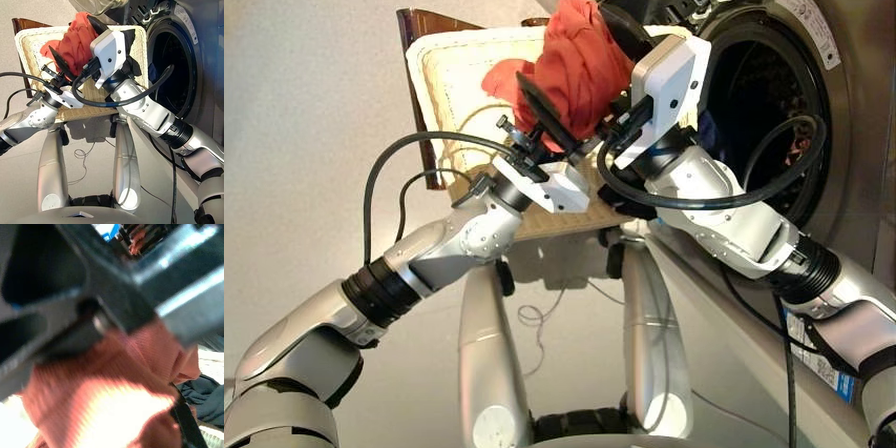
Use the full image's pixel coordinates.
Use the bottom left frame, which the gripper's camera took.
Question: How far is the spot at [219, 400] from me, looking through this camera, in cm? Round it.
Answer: That's 28 centimetres.

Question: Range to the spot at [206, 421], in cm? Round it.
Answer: About 29 centimetres from the camera.

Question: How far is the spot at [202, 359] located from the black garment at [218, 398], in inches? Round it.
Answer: ~4 inches

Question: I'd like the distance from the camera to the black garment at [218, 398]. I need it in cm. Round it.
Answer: Approximately 28 centimetres.

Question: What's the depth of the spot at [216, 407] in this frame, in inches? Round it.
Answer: 11 inches from the camera.

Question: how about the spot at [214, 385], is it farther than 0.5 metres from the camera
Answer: no

